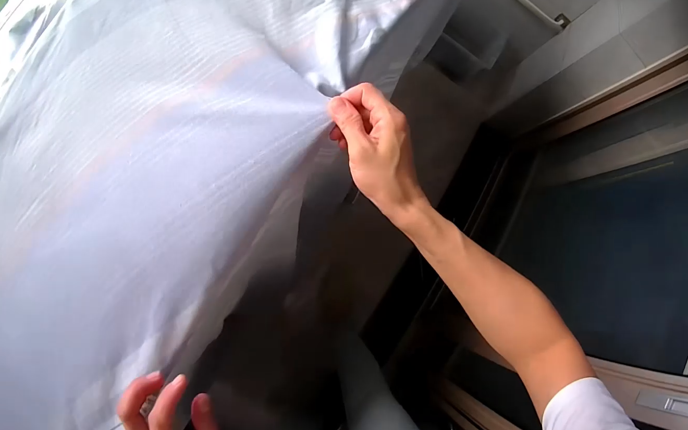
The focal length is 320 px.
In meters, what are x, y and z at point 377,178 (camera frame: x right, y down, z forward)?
(0.028, -0.031, 0.264)

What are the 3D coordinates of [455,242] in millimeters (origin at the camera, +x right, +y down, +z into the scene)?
(98, 25, 271)

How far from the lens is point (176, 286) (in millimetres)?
267

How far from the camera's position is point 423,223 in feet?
0.887

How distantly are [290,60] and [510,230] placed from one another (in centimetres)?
93.6

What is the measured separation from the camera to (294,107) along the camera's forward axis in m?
0.289

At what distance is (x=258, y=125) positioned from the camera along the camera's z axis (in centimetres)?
28.4

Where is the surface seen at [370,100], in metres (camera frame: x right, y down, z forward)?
(0.023, -0.102, 0.274)

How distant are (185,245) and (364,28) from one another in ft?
1.025

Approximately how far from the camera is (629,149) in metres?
0.783

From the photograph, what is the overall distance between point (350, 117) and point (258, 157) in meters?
0.090

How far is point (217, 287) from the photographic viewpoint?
0.286 m

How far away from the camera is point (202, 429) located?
7.95 inches

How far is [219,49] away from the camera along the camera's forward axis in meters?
0.295

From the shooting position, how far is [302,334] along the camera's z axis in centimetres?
116.7
